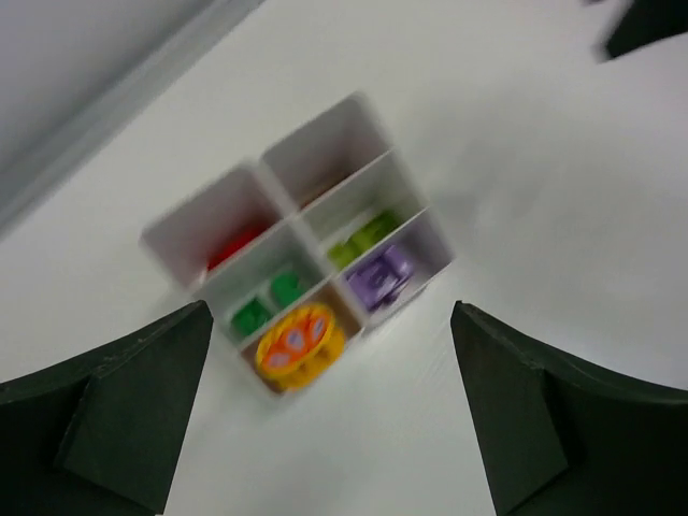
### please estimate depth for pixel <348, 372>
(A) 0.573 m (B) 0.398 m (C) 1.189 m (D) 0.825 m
B

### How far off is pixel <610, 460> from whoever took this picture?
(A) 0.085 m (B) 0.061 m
B

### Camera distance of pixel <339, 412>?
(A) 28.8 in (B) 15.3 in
B

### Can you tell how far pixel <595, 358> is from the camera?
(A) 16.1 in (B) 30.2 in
A

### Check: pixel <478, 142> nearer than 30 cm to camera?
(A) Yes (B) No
B

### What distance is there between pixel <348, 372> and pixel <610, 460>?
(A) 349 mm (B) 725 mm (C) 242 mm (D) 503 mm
A

